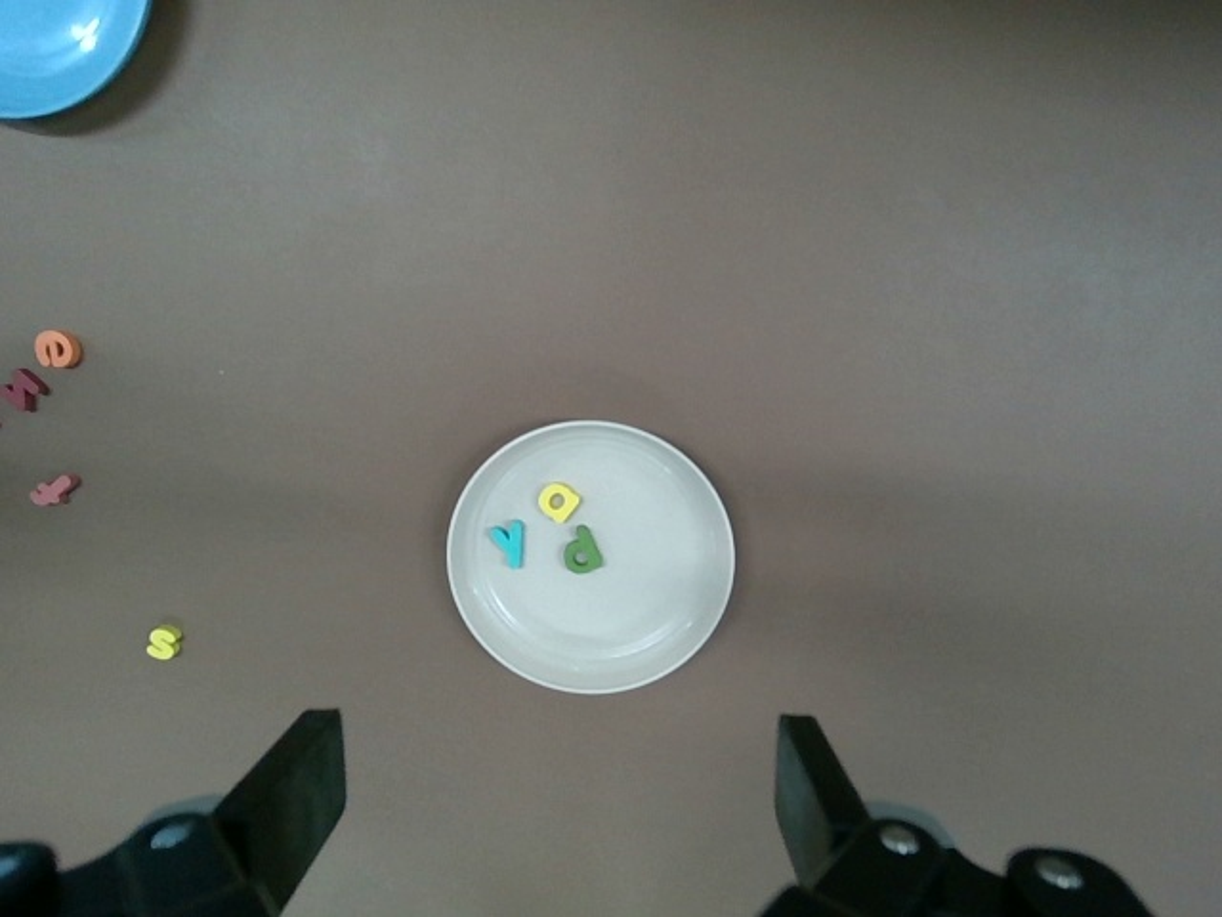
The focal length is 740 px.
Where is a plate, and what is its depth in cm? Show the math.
Position in the image: (579, 625)
Edges: (447, 556), (734, 556)
Span in pixels = 734 - 447 = 287 px
Real span ≈ 19.9 cm
Depth = focal length · real span / span in pixels = 740 · 19.9 / 287 = 51.3 cm
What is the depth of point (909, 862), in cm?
9.9
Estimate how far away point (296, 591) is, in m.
0.547
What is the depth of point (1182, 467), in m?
0.510
